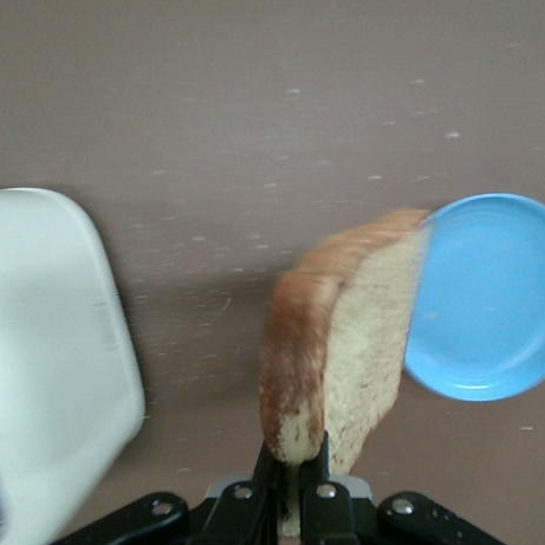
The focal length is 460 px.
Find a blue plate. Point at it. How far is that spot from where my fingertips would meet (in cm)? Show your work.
Where the fingertips would meet: at (295, 456), depth ≈ 16.4 cm
Blue plate: at (503, 302), depth ≈ 44.3 cm
Forward = object depth - fingertip depth = 44.3 - 16.4 = 27.9 cm
Right of the fingertips ≈ 18.4 cm
Down from the fingertips ≈ -4.4 cm
Straight-line distance = sqrt(forward^2 + right^2 + down^2) = sqrt(27.9^2 + 18.4^2 + (-4.4)^2) = 33.7 cm
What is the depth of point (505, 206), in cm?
41.7
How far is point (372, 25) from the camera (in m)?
0.387
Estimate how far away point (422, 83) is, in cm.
40.3
